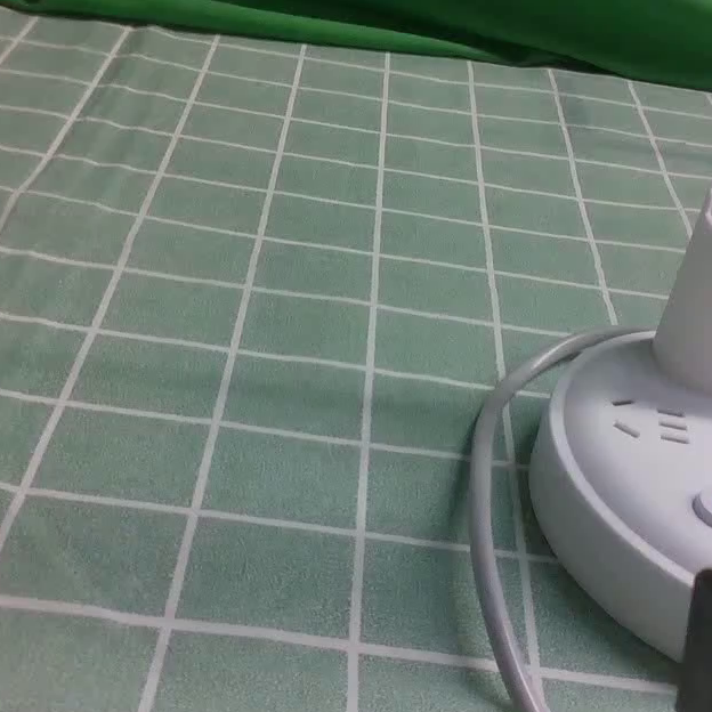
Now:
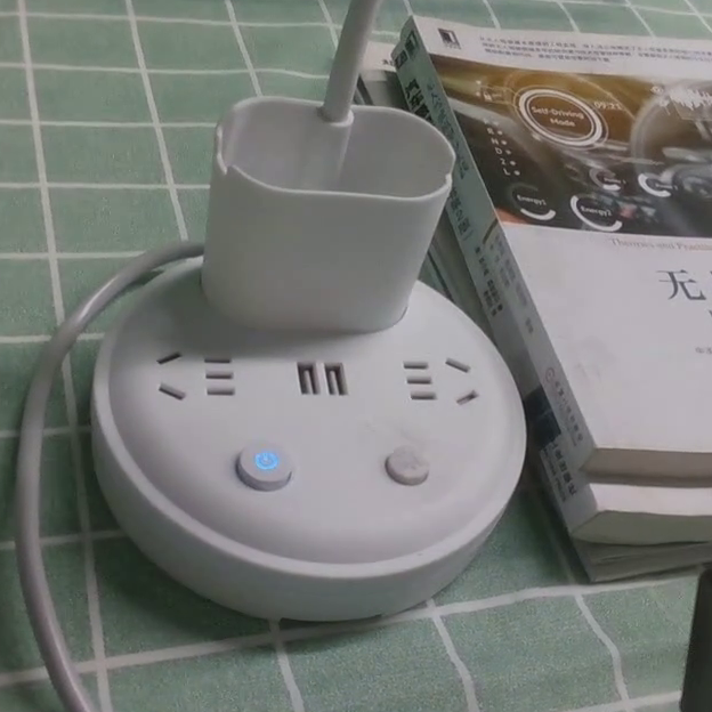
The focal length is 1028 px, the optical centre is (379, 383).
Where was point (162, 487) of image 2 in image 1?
[618, 509]
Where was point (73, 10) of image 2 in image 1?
[520, 148]
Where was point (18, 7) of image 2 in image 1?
[474, 141]
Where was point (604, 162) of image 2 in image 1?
out of view
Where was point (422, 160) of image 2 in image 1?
out of view
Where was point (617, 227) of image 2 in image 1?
out of view
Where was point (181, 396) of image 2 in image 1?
[636, 435]
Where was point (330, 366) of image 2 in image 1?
out of view
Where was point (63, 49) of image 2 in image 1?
[511, 176]
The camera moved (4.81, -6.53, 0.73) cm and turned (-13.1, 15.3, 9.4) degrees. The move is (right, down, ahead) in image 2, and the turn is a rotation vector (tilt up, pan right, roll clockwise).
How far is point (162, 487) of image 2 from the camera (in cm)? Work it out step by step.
Match in image 1: (618, 509)
Lens distortion: small
With the camera's turn undone = (618, 509) rotated by (13.1, -15.3, -9.4) degrees = (337, 255)
Parallax in y = 255 - 487 = -232 px
Pixels from centre = 255 - 383 = -128 px
Depth = (focal length * move down - pixels from centre * move ahead) / parallax = (1028 * (-6.53) - (-128) * 0.73) / (-232) = (-6712.84 - (-93.44)) / (-232) = -6619.4 / (-232) = 28.5 cm
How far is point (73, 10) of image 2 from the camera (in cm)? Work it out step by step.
Match in image 1: (520, 148)
Lens distortion: small
With the camera's turn undone = (520, 148) rotated by (13.1, -15.3, -9.4) degrees = (179, -119)
Parallax in y = -119 - 10 = -129 px
Pixels from centre = -119 - 383 = -502 px
Depth = (focal length * move down - pixels from centre * move ahead) / parallax = (1028 * (-6.53) - (-502) * 0.73) / (-129) = (-6712.84 - (-366.46)) / (-129) = -6346.38 / (-129) = 49.2 cm
